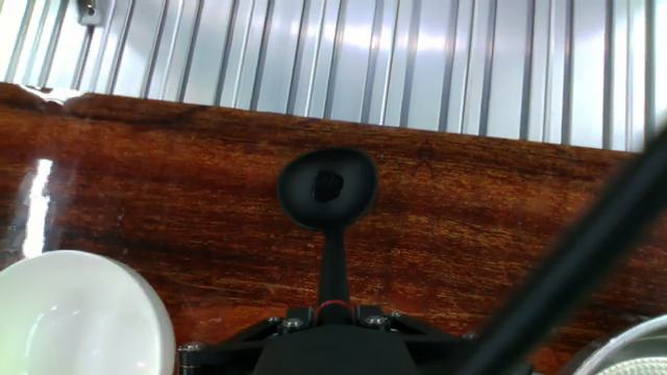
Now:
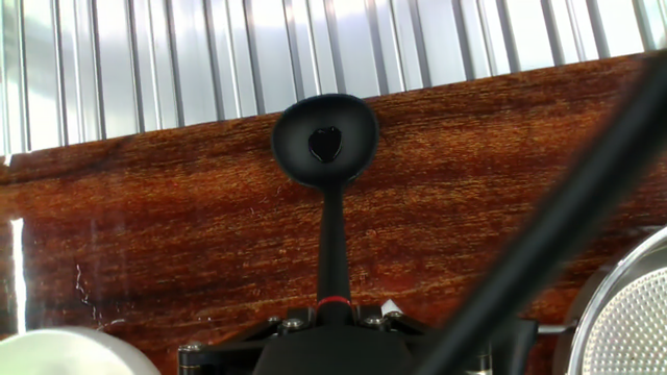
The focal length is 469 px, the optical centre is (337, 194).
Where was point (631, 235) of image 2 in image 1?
[629, 319]
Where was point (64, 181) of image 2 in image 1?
[134, 129]
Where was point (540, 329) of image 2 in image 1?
[534, 373]
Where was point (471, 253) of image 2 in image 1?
[483, 296]
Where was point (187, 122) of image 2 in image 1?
[259, 107]
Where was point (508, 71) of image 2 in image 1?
[559, 141]
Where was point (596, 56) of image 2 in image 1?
[641, 151]
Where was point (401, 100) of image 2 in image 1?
[455, 141]
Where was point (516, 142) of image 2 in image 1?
[550, 206]
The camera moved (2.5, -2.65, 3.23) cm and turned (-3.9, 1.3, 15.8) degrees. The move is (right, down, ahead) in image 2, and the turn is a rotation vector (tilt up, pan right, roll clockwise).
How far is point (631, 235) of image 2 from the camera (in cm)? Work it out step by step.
In image 1: (629, 319)
Lens distortion: small
Without the rotation = (629, 319) rotated by (3.9, -1.3, -15.8) degrees = (630, 204)
Shift in y = 204 - 235 = -31 px
Pixels from centre = 204 - 194 = 10 px
Depth = (focal length · move down - pixels from centre · move ahead) / shift = (469 · (-2.65) - 10 · 3.23) / (-31) = (-1242.85 - 32.3) / (-31) = -1275.15 / (-31) = 41.1 cm
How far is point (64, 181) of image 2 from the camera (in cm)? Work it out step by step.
In image 1: (134, 129)
Lens distortion: small
Without the rotation = (134, 129) rotated by (3.9, -1.3, -15.8) degrees = (105, 156)
Shift in x = 105 - 64 = 41 px
Pixels from centre = 105 - 337 = -232 px
Depth = (focal length · move right - pixels from centre · move ahead) / shift = (469 · 2.5 - (-232) · 3.23) / 41 = (1172.5 - (-749.36)) / 41 = 1921.86 / 41 = 46.9 cm
